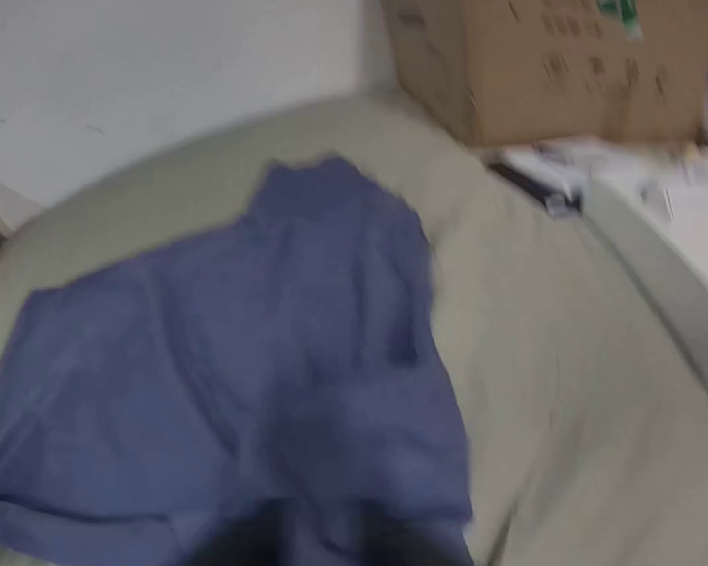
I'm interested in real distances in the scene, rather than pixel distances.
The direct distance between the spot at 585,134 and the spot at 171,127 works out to 1.077 m.
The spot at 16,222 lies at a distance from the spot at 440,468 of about 1.647 m.
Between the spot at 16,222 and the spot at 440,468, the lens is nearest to the spot at 440,468.
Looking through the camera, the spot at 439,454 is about 0.218 m away.
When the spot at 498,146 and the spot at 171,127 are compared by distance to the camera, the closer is the spot at 498,146.
